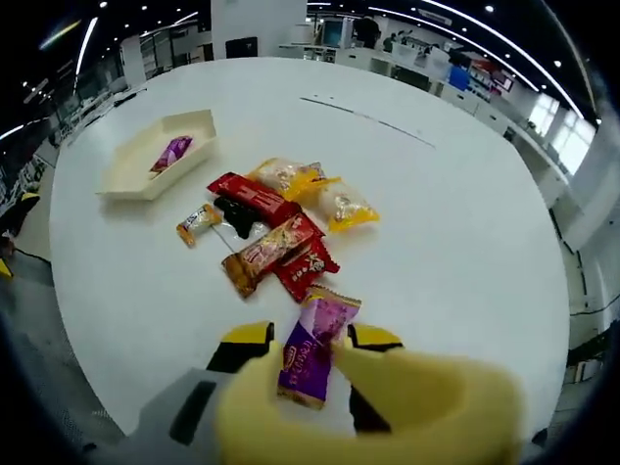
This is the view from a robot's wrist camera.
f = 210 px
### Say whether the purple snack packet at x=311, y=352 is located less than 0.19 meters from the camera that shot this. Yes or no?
Yes

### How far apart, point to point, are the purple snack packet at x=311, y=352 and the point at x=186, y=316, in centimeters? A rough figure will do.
10 centimeters

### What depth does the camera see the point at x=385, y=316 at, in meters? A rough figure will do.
0.14 meters

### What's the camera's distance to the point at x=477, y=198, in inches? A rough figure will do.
10 inches

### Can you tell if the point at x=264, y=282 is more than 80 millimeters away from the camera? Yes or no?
Yes

